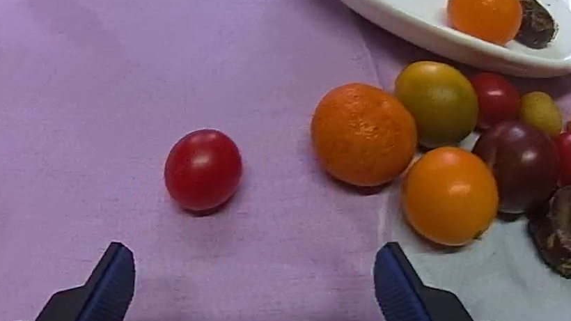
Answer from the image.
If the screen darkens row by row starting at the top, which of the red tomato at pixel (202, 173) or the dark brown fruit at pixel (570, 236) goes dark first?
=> the red tomato
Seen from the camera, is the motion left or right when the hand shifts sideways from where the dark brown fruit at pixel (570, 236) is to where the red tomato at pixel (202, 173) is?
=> left
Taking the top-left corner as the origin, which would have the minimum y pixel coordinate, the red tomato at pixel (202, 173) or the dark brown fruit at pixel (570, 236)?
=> the red tomato
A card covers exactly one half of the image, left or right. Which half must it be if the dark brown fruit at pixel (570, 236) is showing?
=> left
